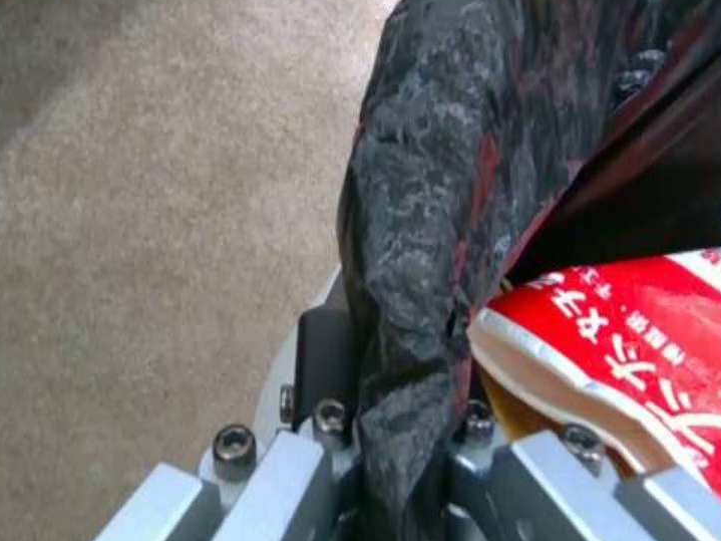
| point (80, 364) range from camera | 15.1 in |
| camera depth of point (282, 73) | 23.2 in |
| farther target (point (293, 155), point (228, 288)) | point (293, 155) |
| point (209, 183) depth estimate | 19.4 in |
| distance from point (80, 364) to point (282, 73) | 13.4 in |
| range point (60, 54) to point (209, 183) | 7.3 in |
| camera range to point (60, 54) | 19.3 in |
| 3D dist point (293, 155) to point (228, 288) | 5.9 in |
